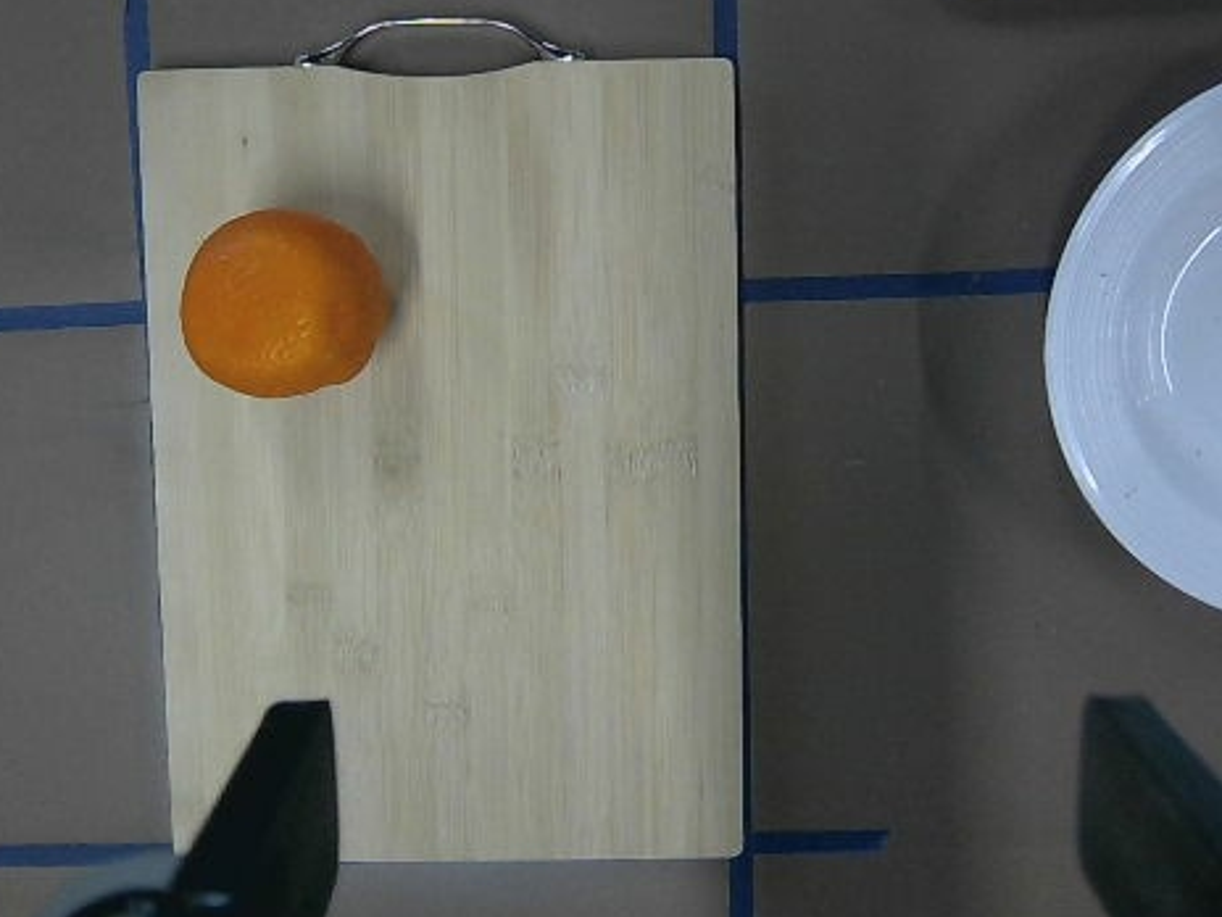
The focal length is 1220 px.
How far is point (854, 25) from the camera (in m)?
0.499
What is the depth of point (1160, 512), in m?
0.489
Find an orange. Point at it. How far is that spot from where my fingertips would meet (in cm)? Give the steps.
Where the fingertips would meet: pixel (693, 737), depth ≈ 16.0 cm
Orange: pixel (285, 293), depth ≈ 44.0 cm
Ahead = object depth − fingertip depth = 44.0 − 16.0 = 28.0 cm
Right of the fingertips ≈ -12.7 cm
Down from the fingertips ≈ -5.8 cm
Total distance = √(ahead² + right² + down²) = √(28.0² + (-12.7)² + (-5.8)²) = 31.3 cm
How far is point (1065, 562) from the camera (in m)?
0.517
